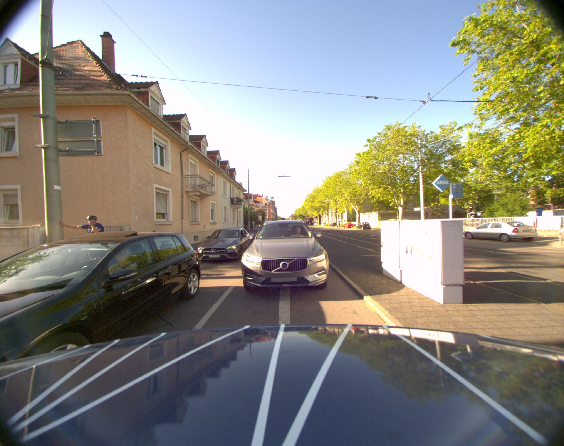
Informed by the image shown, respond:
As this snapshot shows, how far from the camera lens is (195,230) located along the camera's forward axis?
16079 millimetres

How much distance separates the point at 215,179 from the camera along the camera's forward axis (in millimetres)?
20974

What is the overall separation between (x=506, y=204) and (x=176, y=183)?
3257 cm

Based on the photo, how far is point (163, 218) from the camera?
12.6 m

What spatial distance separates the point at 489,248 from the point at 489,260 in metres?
4.79

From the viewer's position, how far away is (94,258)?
2505mm

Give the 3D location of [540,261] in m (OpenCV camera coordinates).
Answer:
(8.94, 1.26, 6.88)

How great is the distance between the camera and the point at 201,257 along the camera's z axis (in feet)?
26.3

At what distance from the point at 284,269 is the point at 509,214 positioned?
2922 cm

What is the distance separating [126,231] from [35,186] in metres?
4.84

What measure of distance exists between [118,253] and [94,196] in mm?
9225

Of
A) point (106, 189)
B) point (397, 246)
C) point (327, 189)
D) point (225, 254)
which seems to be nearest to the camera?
point (397, 246)

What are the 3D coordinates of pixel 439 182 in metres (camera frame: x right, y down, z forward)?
(18.66, -5.03, 23.58)

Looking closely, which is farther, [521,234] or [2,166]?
[521,234]

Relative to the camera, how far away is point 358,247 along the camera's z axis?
11.8m

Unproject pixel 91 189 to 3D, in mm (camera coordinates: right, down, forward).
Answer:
(-8906, -1639, 9207)

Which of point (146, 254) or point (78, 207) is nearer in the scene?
point (146, 254)

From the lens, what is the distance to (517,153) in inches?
488

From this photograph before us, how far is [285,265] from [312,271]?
1.76ft

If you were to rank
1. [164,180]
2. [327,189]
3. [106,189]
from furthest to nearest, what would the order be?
[327,189]
[164,180]
[106,189]

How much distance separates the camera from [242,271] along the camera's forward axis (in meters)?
4.13

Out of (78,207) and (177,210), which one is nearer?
(78,207)

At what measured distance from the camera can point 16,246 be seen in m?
5.79
